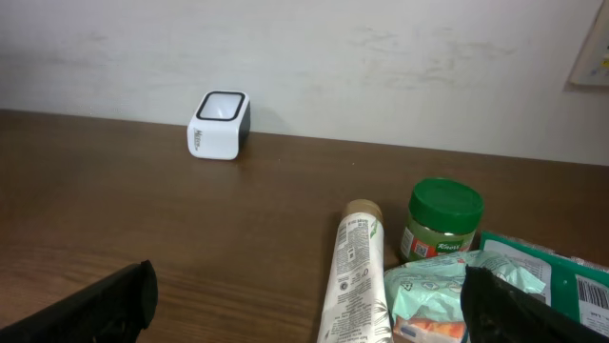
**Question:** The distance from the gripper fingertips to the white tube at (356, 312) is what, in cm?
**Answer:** Distance is 16.9 cm.

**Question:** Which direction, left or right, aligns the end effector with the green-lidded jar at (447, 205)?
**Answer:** Right!

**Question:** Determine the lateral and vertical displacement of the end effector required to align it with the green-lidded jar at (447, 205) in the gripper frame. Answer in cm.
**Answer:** Move the gripper 13.6 cm right and 7.9 cm down.

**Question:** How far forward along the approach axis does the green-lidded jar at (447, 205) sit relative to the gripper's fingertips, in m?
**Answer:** Roughly 0.180 m.

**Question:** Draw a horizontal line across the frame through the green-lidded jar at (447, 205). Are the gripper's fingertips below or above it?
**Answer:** The gripper's fingertips appear below the green-lidded jar at (447, 205) in the frame.

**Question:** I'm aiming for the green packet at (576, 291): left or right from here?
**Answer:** I'd say right.

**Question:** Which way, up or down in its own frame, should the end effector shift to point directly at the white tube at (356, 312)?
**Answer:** For pointing at the white tube at (356, 312), the required vertical shift in the tool frame is down.

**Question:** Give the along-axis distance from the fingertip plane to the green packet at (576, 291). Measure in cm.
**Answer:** Around 14.6 cm forward.

